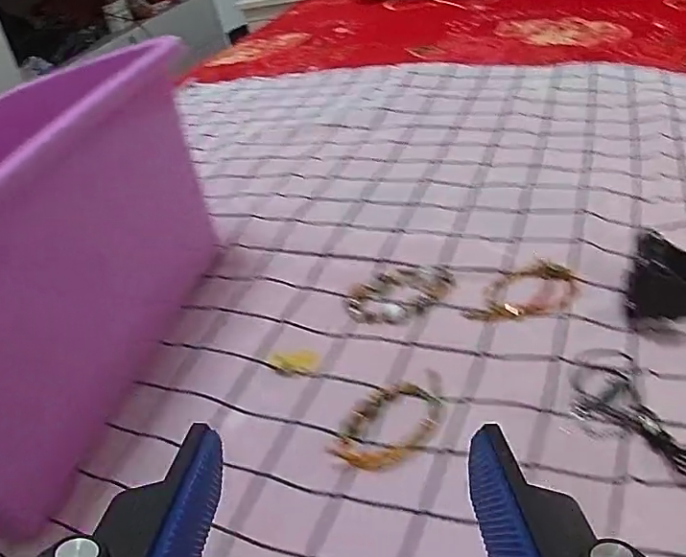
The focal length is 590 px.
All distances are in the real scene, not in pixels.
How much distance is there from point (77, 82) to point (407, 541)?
44.5 centimetres

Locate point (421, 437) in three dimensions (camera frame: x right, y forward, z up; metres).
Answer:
(0.044, 0.317, -0.088)

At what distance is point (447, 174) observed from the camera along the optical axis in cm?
53.4

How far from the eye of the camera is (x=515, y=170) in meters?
0.518

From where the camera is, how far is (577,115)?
0.588 metres

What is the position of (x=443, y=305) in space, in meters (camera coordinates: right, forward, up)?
(0.069, 0.400, -0.018)

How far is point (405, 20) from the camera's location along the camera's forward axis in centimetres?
105.3

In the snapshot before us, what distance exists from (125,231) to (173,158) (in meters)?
0.075

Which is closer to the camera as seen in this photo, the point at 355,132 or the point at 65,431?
the point at 65,431

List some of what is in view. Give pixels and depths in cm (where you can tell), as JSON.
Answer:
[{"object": "orange bead bracelet", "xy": [387, 425]}, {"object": "red cover", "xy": [676, 27], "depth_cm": 79.7}, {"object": "gold bracelet", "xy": [523, 294]}, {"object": "beaded bracelet", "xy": [401, 291]}, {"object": "dark chain", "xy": [628, 413]}]

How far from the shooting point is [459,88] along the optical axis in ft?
2.280

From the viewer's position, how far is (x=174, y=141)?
417 mm

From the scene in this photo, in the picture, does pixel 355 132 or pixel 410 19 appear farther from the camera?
pixel 410 19

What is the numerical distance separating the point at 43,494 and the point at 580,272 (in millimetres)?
384

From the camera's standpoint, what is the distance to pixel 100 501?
32.0 centimetres

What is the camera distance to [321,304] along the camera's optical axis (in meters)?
0.427

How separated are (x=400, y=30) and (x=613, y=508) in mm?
935
